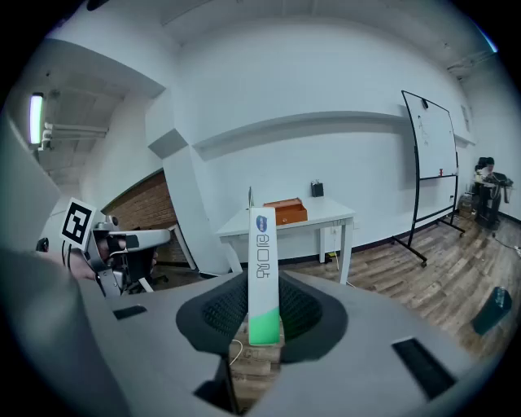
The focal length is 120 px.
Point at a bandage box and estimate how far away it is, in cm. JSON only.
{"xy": [262, 273], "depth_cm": 9.3}
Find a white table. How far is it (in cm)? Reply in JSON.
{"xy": [326, 219], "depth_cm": 65.7}
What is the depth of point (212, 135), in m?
1.077
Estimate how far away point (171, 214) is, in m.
1.613
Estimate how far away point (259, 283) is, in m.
0.090
